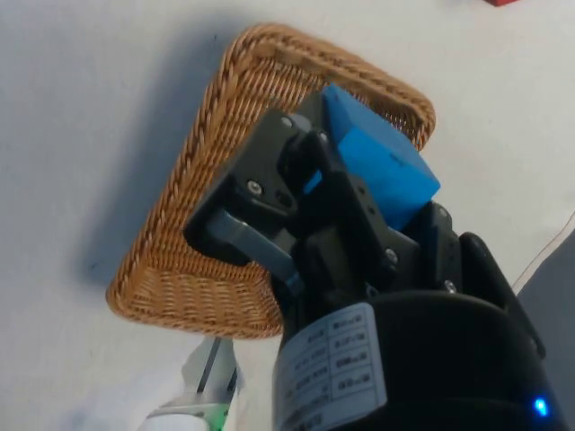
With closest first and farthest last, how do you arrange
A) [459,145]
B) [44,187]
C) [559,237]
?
[44,187] → [459,145] → [559,237]

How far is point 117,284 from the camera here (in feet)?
1.534

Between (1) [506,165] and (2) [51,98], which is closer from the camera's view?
(2) [51,98]

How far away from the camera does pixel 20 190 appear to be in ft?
1.502

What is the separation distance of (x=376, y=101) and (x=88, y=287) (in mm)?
328

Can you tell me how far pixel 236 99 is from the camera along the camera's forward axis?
1.478 ft

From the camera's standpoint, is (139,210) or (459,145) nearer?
(139,210)

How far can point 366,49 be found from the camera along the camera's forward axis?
0.473 meters

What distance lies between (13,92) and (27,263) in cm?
16.7

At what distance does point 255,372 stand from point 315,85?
0.388 metres

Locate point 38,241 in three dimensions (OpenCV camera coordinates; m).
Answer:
(-0.224, 0.014, 0.492)

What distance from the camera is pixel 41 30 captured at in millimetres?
390

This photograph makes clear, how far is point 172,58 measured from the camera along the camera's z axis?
0.428 m

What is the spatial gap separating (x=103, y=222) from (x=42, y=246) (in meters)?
0.058

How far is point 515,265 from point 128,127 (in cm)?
52.9

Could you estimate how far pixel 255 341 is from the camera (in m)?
0.658

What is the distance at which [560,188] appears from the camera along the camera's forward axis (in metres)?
0.662

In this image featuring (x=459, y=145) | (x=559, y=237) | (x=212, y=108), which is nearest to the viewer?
(x=212, y=108)

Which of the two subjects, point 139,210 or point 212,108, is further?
point 139,210

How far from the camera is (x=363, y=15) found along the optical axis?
45.4 centimetres

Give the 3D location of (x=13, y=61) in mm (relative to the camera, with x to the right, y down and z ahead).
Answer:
(-198, -118, 397)

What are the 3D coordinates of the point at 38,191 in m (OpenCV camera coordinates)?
(-0.211, -0.028, 0.463)

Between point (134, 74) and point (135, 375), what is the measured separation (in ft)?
1.191
